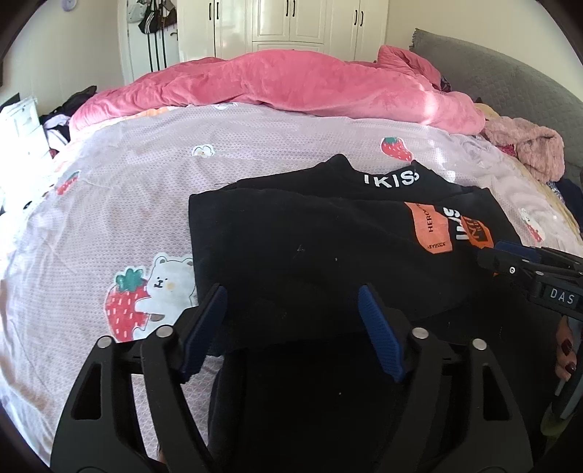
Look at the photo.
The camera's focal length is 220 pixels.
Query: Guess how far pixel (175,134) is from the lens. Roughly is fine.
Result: Somewhere near 33 centimeters.
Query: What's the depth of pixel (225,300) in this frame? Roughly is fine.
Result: Somewhere near 11 centimeters.
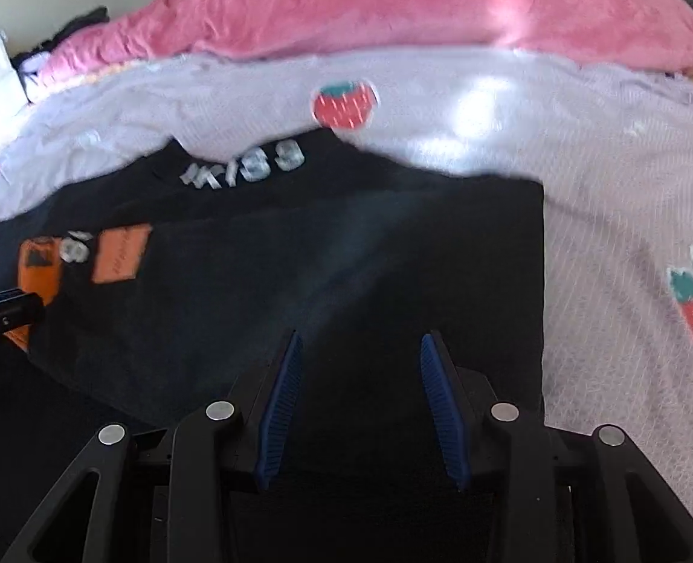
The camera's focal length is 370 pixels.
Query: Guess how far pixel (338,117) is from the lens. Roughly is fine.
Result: Somewhere near 29 centimeters.
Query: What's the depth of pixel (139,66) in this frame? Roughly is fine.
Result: Somewhere near 47 centimeters.
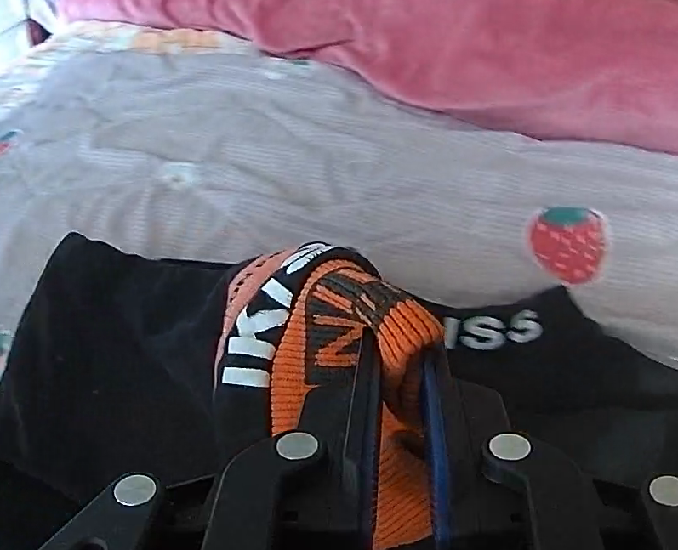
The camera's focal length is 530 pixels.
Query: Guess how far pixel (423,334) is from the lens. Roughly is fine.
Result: Somewhere near 11 centimeters.
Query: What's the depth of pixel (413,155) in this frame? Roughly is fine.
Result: Somewhere near 42 centimeters.
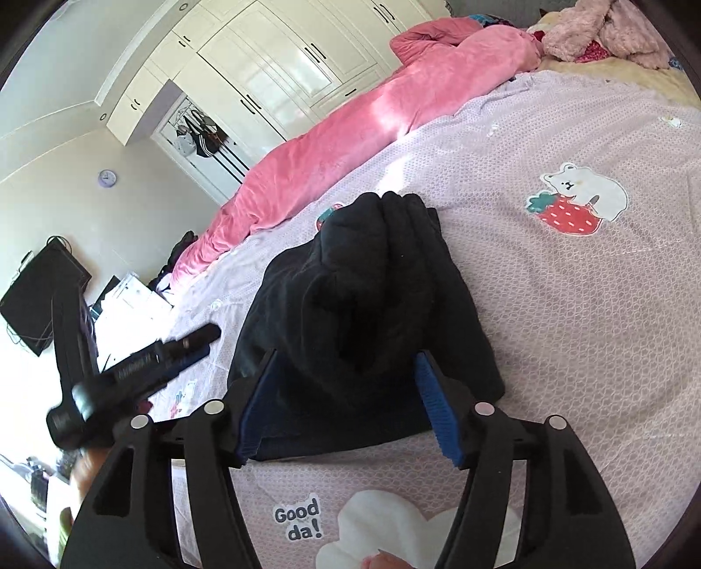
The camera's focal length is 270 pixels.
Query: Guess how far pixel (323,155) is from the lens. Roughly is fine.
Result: Somewhere near 45 centimeters.
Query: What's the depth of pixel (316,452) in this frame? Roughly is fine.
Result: Somewhere near 15 centimeters.
